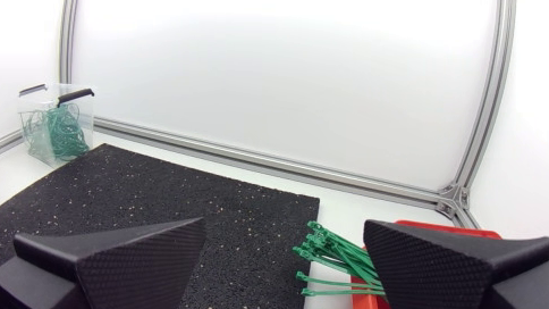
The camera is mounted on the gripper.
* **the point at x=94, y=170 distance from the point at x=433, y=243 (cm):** 62.9
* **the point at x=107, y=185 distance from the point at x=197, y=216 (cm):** 22.0
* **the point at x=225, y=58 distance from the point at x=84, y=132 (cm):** 42.0
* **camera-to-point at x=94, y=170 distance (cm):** 48.9
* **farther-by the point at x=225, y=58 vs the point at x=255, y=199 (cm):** 10.2
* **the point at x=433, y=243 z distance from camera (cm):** 6.2
